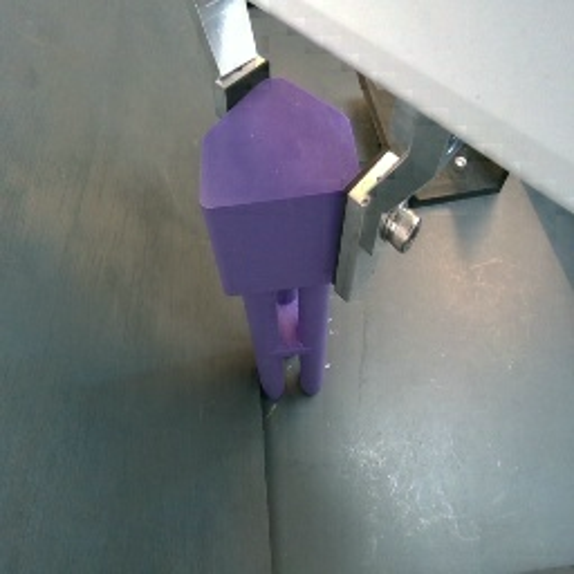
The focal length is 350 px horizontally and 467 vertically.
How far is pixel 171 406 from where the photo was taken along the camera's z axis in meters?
0.183

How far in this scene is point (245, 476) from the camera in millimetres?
198

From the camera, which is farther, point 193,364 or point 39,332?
point 193,364

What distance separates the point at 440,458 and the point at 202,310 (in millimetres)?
165

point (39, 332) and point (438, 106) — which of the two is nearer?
point (438, 106)

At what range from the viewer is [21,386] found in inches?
5.59

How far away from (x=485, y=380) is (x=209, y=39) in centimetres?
23.0

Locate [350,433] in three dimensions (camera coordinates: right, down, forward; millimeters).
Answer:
(46, 72, 226)

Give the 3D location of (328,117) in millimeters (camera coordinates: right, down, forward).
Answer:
(18, -47, 130)

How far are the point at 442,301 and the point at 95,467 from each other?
0.237 m

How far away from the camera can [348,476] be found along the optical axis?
0.707 ft

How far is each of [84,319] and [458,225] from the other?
0.279 m

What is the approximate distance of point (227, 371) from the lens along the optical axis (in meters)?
0.217

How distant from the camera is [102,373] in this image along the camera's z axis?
166 millimetres

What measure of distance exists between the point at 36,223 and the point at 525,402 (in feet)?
0.981

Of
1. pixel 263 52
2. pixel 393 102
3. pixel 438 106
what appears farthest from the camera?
pixel 263 52

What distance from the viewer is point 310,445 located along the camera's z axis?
0.225 m

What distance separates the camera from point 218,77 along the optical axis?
0.133 meters

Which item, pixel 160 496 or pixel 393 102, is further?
pixel 393 102

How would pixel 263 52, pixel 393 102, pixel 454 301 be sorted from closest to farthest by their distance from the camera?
pixel 454 301 → pixel 393 102 → pixel 263 52

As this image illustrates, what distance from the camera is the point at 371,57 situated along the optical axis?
75mm

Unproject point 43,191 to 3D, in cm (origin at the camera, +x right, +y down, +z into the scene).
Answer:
(-12.3, -3.7, 18.1)

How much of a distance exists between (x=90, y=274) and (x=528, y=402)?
0.273 metres
